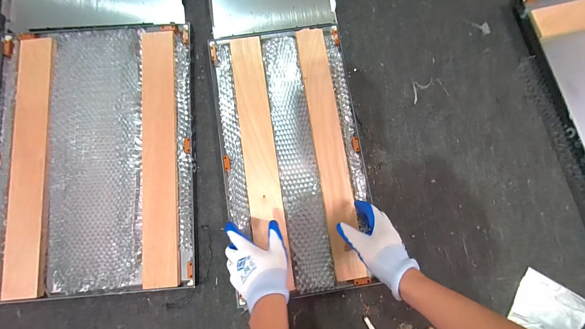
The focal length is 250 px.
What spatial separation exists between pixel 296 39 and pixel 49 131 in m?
0.557

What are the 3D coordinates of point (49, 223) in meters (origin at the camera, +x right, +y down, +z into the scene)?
(-0.485, 0.118, 0.501)

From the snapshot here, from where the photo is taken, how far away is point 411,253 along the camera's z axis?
0.513 m

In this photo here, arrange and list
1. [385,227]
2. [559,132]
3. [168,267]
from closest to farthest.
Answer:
[385,227] < [168,267] < [559,132]

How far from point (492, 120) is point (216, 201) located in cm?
62.7

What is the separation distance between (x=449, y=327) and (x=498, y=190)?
1.173ft

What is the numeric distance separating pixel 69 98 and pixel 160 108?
0.665ft

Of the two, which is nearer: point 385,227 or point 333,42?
point 385,227

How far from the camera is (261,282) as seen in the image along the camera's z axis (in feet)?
1.255

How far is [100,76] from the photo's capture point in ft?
1.816

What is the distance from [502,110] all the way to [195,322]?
78.6 cm

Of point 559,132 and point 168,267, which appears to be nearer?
point 168,267

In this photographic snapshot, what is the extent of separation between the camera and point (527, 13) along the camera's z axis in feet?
1.852

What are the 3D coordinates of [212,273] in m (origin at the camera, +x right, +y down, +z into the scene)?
(-0.160, 0.220, 0.504)

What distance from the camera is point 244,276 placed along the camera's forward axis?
39.4cm

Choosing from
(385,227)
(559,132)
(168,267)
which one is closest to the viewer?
(385,227)

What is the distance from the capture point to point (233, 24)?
586mm

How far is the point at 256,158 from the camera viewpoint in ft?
1.712

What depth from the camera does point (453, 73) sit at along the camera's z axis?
0.575 meters

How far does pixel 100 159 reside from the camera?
1.709 ft

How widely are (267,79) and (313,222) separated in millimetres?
324

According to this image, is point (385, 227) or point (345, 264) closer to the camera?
point (385, 227)

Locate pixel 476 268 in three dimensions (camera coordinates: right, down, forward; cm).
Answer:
(37.4, 21.1, 51.0)
